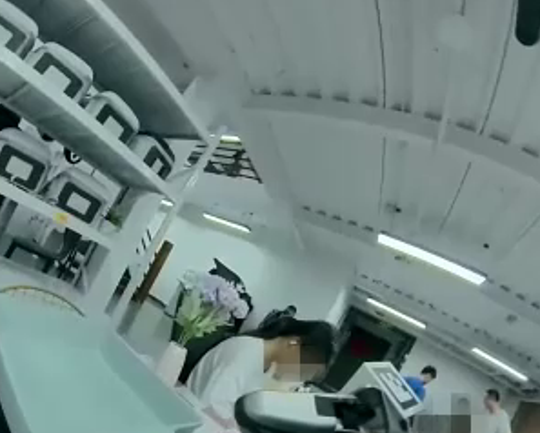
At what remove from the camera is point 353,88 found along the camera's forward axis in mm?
2203

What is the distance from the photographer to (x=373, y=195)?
321.8 centimetres

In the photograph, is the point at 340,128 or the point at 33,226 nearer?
the point at 340,128

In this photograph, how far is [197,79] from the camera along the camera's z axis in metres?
2.23

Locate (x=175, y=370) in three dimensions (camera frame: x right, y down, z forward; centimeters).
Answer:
(-17.6, 28.8, 44.5)

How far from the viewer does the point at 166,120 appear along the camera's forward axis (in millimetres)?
1641

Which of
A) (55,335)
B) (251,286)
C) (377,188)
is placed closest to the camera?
(55,335)

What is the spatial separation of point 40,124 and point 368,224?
11.855 ft

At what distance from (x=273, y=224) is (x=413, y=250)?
2.55 m

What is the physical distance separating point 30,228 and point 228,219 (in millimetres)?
3400

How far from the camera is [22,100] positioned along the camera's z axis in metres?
1.00

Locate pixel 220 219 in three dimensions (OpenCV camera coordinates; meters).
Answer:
(-0.911, 0.032, 5.267)

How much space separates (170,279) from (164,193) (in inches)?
156.00

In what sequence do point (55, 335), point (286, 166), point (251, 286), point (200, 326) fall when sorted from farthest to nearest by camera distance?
point (251, 286), point (286, 166), point (200, 326), point (55, 335)

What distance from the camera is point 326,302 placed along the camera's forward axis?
4329mm

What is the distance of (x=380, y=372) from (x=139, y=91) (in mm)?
1686

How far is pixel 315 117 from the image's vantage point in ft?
7.88

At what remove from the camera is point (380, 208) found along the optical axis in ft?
10.91

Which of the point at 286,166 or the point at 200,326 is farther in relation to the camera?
the point at 286,166

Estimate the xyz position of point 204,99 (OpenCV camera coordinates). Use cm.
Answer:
(-49.2, -97.9, 229.0)

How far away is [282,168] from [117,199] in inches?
89.54

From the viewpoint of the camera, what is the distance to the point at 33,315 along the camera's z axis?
19.6 cm

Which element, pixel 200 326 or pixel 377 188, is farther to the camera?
pixel 377 188
